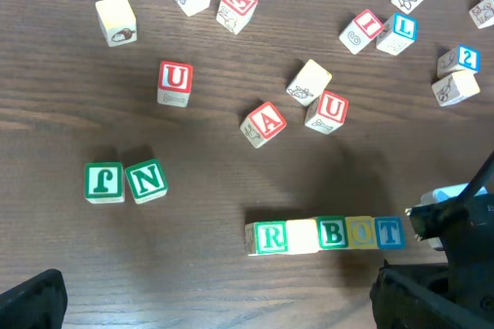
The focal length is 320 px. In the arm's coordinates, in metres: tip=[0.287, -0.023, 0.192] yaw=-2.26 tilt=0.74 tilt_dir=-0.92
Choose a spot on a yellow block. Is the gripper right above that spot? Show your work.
Yellow block: pixel (360, 225)
Where the gripper would land: (168, 269)
Offset right in the image ≈ 0.174 m
Offset up in the image ≈ 0.041 m
Image right, in the arm's axes = (cos(yaw), sin(yaw)) = (cos(-2.26), sin(-2.26)) = (-0.636, -0.772)
Image up, in the arm's axes = (-sin(yaw), cos(yaw)) = (0.772, -0.636)
Move = offset right × image right + offset up × image up = 0.174 × (-0.636, -0.772) + 0.041 × (0.772, -0.636) = (-0.079, -0.160) m
Goal = tip + move = (0.287, -0.023) + (-0.079, -0.160) = (0.208, -0.183) m
Distance to move = √((-0.079)² + (-0.160)²) = 0.178 m
Lined up (within 0.02 m)? 0.178 ≥ 0.02, so no
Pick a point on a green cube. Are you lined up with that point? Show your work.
Green cube: pixel (103, 185)
Where the gripper would land: (168, 269)
Offset right in the image ≈ -0.058 m
Offset up in the image ≈ 0.067 m
Image right, in the arm's axes = (cos(yaw), sin(yaw)) = (cos(-2.26), sin(-2.26)) = (-0.636, -0.772)
Image up, in the arm's axes = (-sin(yaw), cos(yaw)) = (0.772, -0.636)
Move = offset right × image right + offset up × image up = -0.058 × (-0.636, -0.772) + 0.067 × (0.772, -0.636) = (0.089, 0.002) m
Goal = tip + move = (0.287, -0.023) + (0.089, 0.002) = (0.376, -0.021) m
Distance to move = √(0.089² + 0.002²) = 0.089 m
Lined up (within 0.02 m)? 0.089 ≥ 0.02, so no
